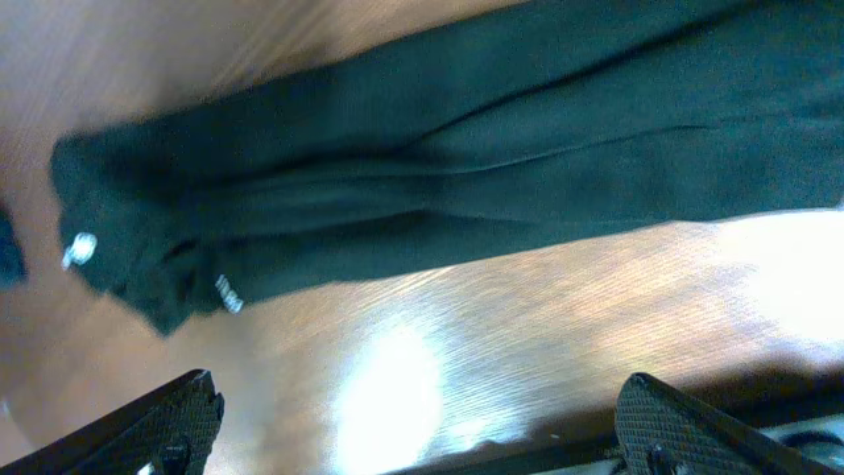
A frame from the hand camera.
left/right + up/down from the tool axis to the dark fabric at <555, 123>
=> right by 0.070 metres and up by 0.032 metres
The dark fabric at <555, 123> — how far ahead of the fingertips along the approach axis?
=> 0.154 metres
